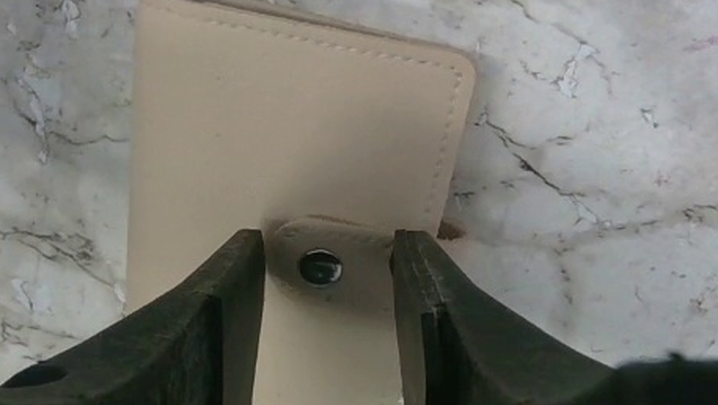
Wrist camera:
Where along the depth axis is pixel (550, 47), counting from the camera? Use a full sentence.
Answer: Along the camera's viewing axis, pixel (550, 47) is 0.144m out.
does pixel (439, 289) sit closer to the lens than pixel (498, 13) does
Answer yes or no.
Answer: Yes
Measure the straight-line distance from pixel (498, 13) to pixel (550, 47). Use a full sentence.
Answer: The distance of pixel (498, 13) from pixel (550, 47) is about 0.013m.
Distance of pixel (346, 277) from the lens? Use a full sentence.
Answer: In this image, the depth of pixel (346, 277) is roughly 0.160m.
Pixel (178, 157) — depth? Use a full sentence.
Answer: The estimated depth of pixel (178, 157) from the camera is 0.158m.
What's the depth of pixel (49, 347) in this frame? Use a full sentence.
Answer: The range from the camera to pixel (49, 347) is 0.220m.
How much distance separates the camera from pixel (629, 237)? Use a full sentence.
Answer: From the lens, pixel (629, 237) is about 0.158m away.
